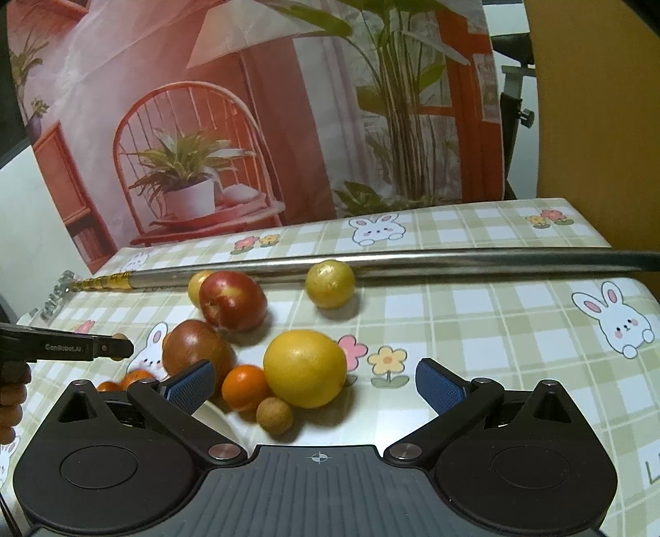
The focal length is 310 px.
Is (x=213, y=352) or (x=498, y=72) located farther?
(x=498, y=72)

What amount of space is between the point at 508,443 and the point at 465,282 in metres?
0.270

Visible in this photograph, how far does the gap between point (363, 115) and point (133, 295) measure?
0.550 m

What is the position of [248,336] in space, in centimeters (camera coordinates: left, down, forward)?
(7.2, 4.8, 31.1)

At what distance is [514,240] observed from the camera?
33.7 cm

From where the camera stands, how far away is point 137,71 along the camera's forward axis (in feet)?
1.600

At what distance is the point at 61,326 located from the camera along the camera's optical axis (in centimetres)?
44.0

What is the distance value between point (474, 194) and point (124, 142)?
0.863 m

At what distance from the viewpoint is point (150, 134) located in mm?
594

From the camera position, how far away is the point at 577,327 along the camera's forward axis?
209 millimetres

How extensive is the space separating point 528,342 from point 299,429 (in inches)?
8.05

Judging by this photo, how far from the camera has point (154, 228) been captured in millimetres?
767

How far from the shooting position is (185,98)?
0.539 metres

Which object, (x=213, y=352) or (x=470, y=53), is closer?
(x=213, y=352)

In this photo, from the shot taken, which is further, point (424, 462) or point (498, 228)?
point (498, 228)

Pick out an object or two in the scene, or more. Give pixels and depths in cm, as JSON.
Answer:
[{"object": "yellow citrus", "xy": [305, 367], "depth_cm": 20.5}]

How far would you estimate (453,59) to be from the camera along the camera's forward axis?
44.8 centimetres

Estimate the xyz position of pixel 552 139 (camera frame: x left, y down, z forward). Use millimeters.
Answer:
(-398, -255, 363)
